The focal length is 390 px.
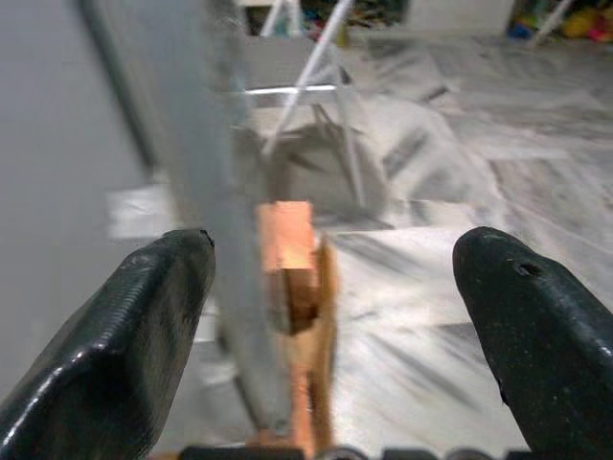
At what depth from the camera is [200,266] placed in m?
0.10

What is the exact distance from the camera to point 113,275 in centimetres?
7.1

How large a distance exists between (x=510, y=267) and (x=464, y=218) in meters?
1.12

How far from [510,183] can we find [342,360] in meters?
0.82

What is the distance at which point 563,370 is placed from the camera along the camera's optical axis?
0.205ft

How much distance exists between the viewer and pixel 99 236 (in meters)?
0.21

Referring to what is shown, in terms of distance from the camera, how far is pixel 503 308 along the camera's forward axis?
0.08 metres

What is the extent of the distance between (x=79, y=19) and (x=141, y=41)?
2.0 cm

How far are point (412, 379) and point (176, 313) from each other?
81.7 centimetres

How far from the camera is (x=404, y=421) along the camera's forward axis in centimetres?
74.9

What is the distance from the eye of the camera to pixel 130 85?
6.11 inches

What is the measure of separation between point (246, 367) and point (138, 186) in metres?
0.21

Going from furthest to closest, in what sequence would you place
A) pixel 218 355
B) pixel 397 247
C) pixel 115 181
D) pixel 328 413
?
pixel 397 247
pixel 328 413
pixel 218 355
pixel 115 181

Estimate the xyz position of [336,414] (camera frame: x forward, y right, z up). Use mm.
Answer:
(755, 51, -358)

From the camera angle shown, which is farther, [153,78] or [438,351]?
[438,351]

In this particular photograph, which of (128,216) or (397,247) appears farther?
(397,247)

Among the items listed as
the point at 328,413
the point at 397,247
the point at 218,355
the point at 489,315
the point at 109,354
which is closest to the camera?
the point at 109,354

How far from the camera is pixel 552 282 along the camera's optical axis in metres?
0.07

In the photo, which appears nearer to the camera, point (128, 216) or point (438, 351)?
point (128, 216)

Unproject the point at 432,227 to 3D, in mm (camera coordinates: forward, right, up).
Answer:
(1091, 343, 9)

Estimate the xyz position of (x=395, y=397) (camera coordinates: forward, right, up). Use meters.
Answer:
(0.778, 0.170, -0.335)

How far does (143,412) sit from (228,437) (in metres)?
0.49

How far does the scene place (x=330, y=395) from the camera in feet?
2.56
